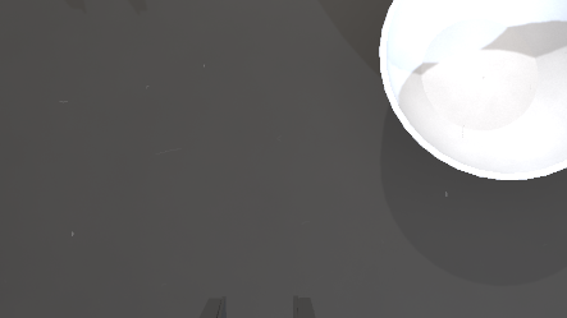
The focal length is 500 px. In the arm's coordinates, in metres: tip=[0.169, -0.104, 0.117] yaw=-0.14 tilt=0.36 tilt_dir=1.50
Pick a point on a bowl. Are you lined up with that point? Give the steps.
Bowl: pixel (504, 60)
Where the gripper would land: (272, 280)
Gap right in the image ≈ 0.127 m
Gap up in the image ≈ 0.116 m
Image right, in the arm's axes = (cos(yaw), sin(yaw)) = (cos(-0.14), sin(-0.14)) = (0.990, -0.140)
Image up, in the arm's axes = (-sin(yaw), cos(yaw)) = (0.140, 0.990)
Move = gap right · image right + gap up · image up = 0.127 · (0.990, -0.140) + 0.116 · (0.140, 0.990) = (0.142, 0.097) m
New position = tip + move = (0.169, -0.104) + (0.142, 0.097) = (0.311, -0.007) m
Length of the move = √(0.142² + 0.097²) = 0.172 m
Lined up (within 0.02 m)? 0.172 ≥ 0.02, so no
